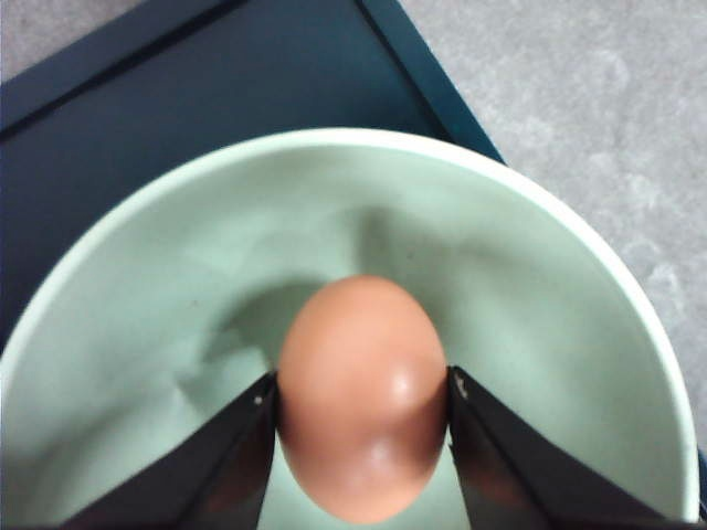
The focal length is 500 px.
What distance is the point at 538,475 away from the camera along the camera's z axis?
0.080 meters

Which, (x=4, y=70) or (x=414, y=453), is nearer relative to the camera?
(x=414, y=453)

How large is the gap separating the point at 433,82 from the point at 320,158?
0.069 meters

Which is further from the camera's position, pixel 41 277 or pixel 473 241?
pixel 41 277

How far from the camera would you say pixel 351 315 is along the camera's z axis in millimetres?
115

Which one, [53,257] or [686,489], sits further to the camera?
[53,257]

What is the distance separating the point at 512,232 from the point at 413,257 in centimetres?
3.5

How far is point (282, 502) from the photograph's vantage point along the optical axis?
14.4cm

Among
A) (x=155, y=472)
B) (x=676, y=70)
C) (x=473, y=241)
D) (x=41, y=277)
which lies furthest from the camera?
(x=676, y=70)

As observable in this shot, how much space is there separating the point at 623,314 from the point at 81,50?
0.159 m

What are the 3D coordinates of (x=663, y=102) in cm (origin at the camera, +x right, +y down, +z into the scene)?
(9.9, -5.4, 16.8)

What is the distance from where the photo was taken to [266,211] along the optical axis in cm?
12.0

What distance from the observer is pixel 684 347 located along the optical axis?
0.539 ft

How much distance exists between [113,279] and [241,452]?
0.145 feet

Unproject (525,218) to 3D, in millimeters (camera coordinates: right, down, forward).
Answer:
(33, -10, 105)

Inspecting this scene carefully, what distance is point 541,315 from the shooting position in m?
0.120

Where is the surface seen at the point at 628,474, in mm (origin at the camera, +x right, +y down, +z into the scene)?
(54, 44, 105)

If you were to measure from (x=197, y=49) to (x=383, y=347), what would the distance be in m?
0.108

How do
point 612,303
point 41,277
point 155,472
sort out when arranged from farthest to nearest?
1. point 41,277
2. point 612,303
3. point 155,472

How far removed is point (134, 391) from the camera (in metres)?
0.124

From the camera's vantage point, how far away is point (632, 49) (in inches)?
6.63

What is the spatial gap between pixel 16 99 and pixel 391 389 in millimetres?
134

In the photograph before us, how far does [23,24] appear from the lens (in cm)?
15.3
